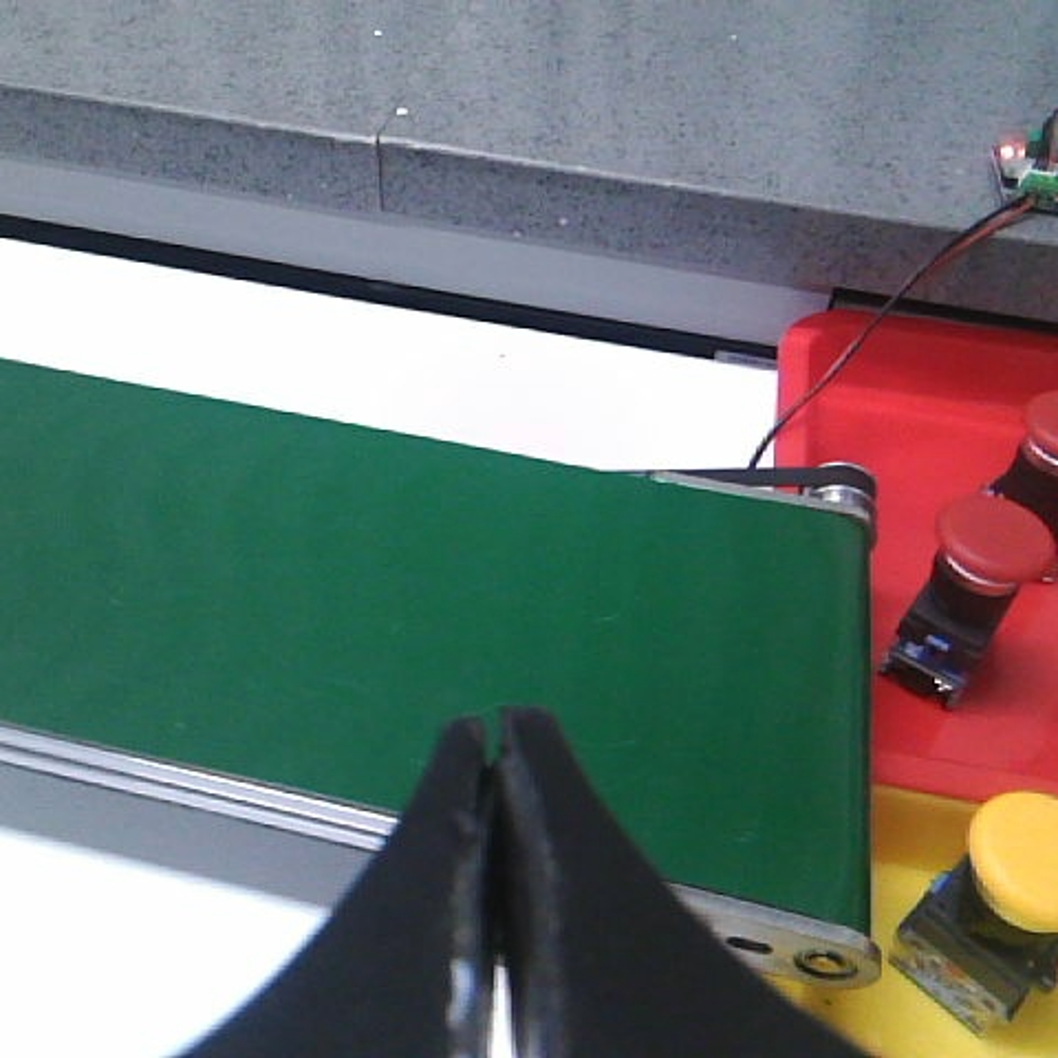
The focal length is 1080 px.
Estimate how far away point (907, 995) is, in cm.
33.2
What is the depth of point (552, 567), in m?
0.360
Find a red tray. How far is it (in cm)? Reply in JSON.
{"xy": [926, 406], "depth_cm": 51.9}
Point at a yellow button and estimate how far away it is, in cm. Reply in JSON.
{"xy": [1045, 860], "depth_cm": 28.2}
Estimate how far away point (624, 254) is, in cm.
51.2
